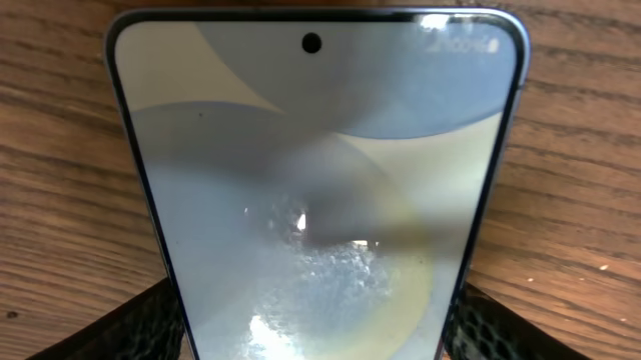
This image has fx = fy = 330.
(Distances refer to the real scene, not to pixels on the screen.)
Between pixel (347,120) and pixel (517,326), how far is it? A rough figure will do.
approximately 2 in
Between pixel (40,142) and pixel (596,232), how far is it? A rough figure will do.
approximately 6 in
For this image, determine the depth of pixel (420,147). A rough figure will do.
approximately 3 in
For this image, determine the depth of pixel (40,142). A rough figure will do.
approximately 3 in
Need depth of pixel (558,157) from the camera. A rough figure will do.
approximately 3 in
